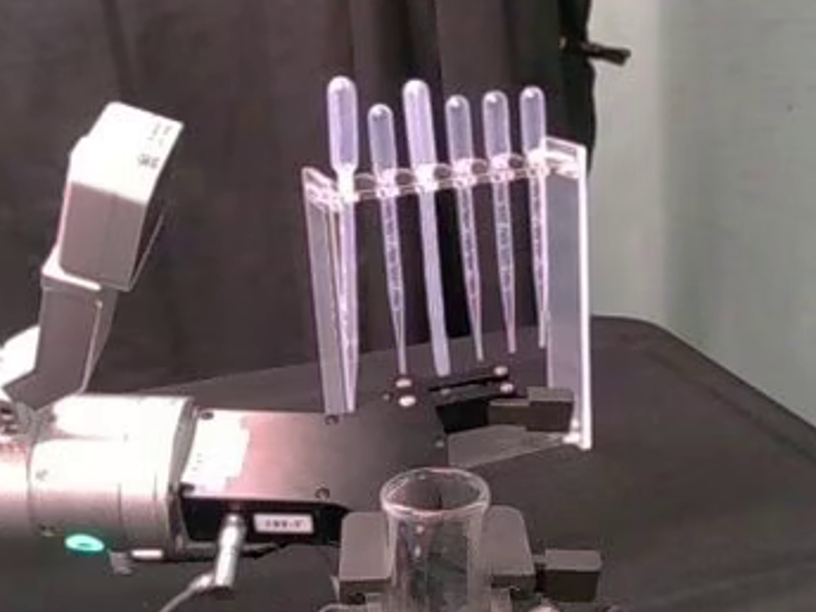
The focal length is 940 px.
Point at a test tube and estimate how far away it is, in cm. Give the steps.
Position in the image: (432, 532)
Edge pixels: (385, 604), (491, 601)
Apparent size = sqrt((491 - 385)^2 + (604 - 601)^2) = 106 px
Physical size: about 1.7 cm
Depth = focal length * physical size / apparent size = 940 * 1.7 / 106 = 15.1 cm
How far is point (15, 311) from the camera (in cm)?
119.8
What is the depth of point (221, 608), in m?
0.464
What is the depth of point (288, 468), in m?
0.345
